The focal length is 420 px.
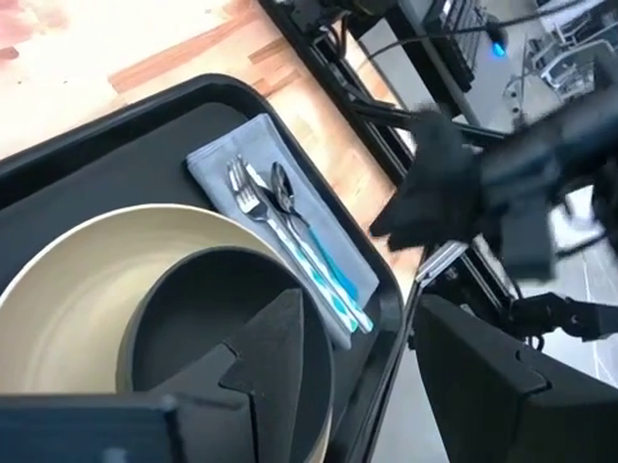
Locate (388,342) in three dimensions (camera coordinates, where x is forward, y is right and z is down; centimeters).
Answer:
(48.4, 9.3, 13.1)

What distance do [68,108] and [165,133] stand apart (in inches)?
3.11

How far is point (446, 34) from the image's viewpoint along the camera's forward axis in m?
0.770

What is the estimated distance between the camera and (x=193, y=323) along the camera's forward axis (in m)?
0.326

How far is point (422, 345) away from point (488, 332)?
0.019 metres

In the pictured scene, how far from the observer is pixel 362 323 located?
46.5cm

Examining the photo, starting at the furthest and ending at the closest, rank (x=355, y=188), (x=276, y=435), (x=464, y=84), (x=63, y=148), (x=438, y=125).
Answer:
(x=464, y=84), (x=355, y=188), (x=63, y=148), (x=438, y=125), (x=276, y=435)

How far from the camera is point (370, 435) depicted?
42.4 cm

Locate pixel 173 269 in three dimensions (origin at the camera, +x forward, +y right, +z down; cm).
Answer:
(26.6, -8.6, 2.4)

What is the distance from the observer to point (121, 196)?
340 mm

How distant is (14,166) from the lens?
0.279 meters

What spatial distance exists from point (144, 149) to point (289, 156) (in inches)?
6.31

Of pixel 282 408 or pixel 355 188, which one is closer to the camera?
pixel 282 408

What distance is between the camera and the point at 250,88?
1.526 feet

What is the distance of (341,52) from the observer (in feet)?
2.019

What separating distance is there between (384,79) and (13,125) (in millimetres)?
572

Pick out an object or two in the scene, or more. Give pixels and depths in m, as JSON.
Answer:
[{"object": "small grey napkin", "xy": [215, 152], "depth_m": 0.407}]

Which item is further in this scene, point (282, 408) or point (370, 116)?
point (370, 116)
